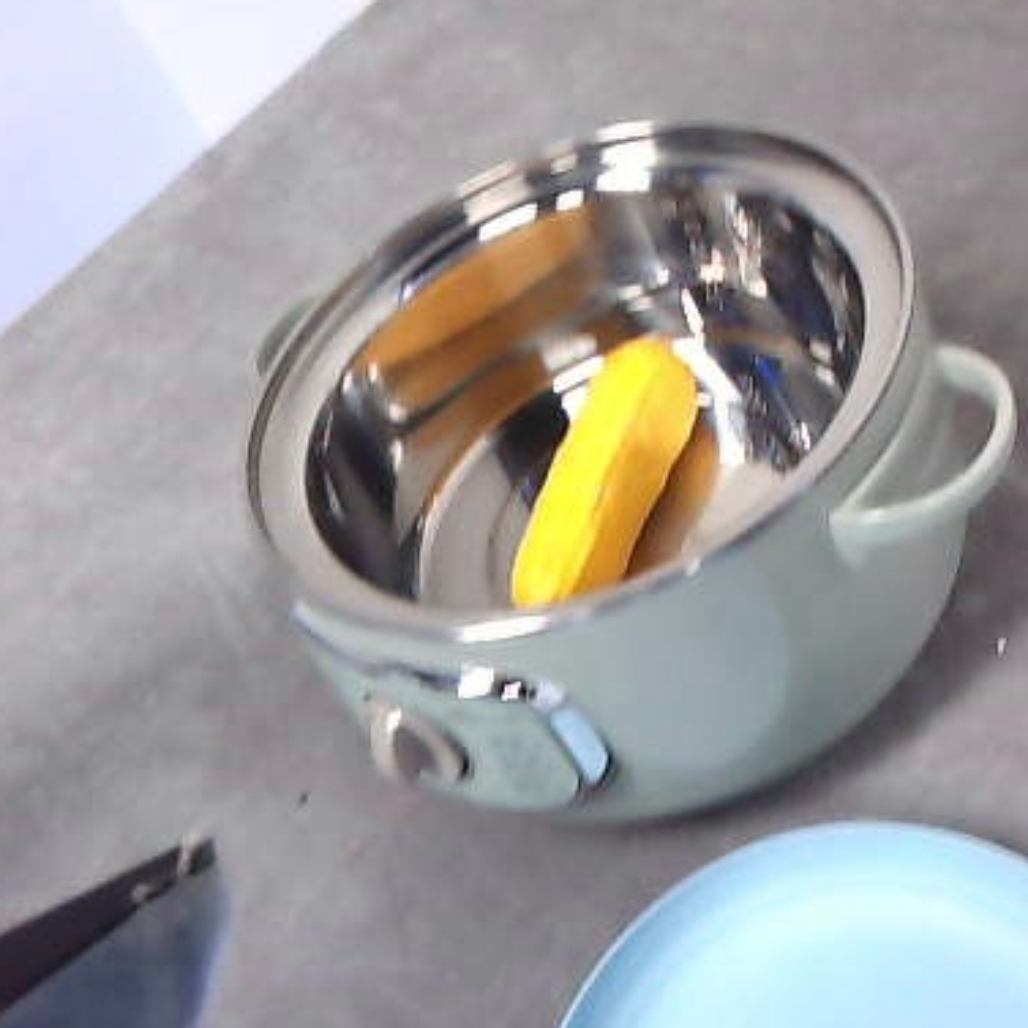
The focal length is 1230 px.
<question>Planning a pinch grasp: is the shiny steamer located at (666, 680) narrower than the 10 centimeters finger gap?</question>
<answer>No</answer>
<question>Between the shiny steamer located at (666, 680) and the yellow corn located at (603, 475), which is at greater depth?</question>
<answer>The yellow corn lies farther out.</answer>
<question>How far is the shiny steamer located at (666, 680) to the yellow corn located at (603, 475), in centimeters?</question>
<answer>They're about 11.0 centimeters apart.</answer>
